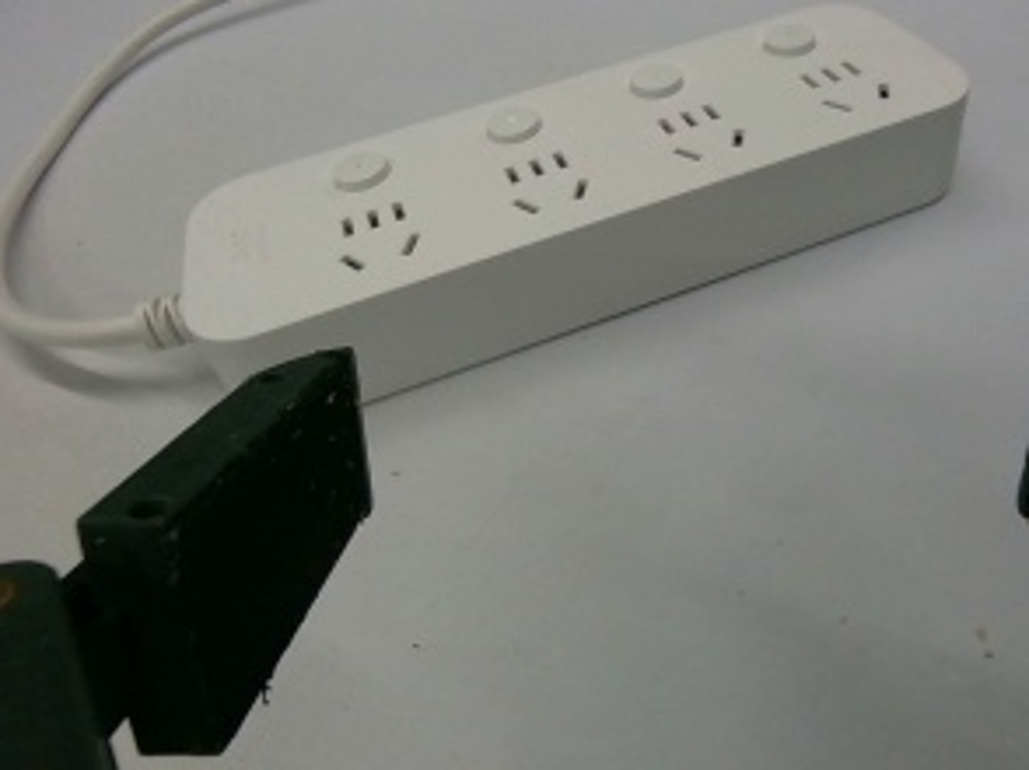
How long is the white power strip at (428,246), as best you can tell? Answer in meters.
It's 0.196 m long.

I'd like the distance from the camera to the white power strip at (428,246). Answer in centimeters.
Maybe 17.5 cm.

